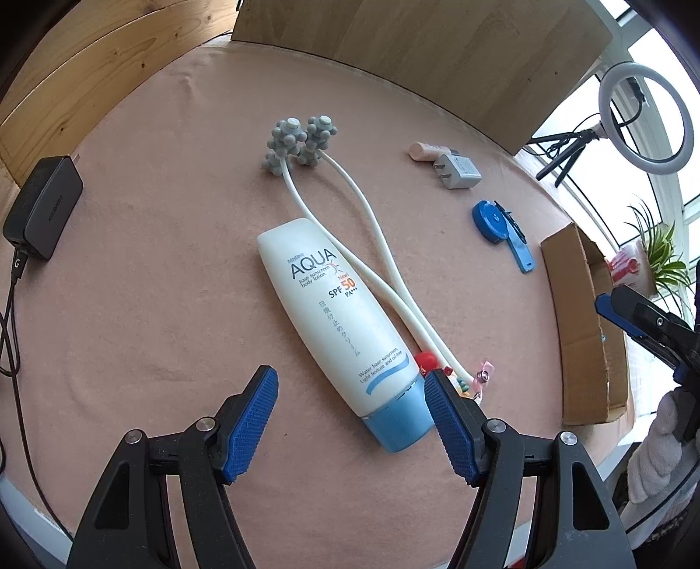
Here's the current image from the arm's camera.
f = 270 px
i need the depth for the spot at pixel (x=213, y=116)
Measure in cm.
The camera is 17.5 cm from the spot at pixel (x=213, y=116).
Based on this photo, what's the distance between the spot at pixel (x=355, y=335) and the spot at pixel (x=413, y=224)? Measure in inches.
4.9 in or so.
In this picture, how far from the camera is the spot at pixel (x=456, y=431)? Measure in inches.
3.0 in from the camera.
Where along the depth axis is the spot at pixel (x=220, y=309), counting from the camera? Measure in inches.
It's 5.3 in away.
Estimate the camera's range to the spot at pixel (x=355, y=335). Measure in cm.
It's roughly 13.1 cm from the lens.
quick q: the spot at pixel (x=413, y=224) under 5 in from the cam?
no
